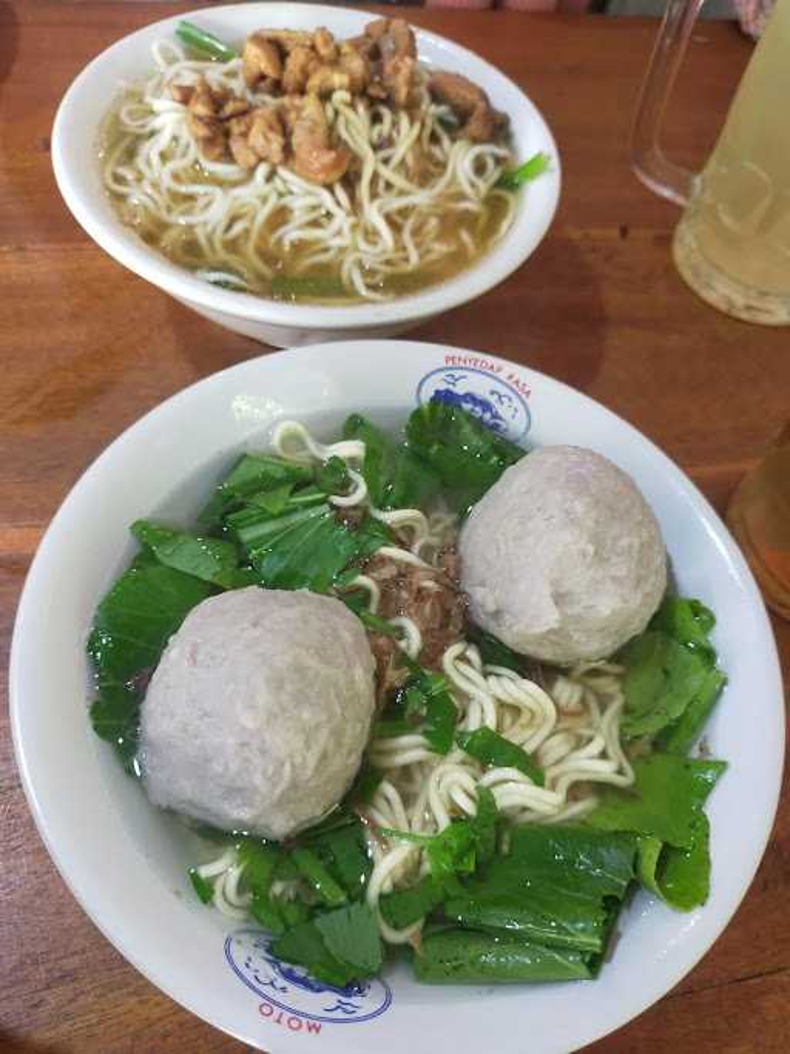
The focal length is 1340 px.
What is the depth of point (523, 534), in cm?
35.6
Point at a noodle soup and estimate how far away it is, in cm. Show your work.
Pixel: (289, 212)
Edges: (101, 156), (511, 190)
Size in the image = √((511 − 101)² + (190 − 156)²) = 411 px
Actual size ≈ 14.5 cm
Depth = focal length × actual size / size in the image = 1340 × 14.5 / 411 = 47.3 cm
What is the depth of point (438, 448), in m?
0.403
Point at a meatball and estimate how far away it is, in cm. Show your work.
Pixel: (258, 710)
Edges: (193, 815), (329, 599)
Size in the image = √((329 − 193)² + (815 − 599)²) = 255 px
Actual size ≈ 6.2 cm
Depth = focal length × actual size / size in the image = 1340 × 6.2 / 255 = 32.6 cm
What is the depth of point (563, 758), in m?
0.372
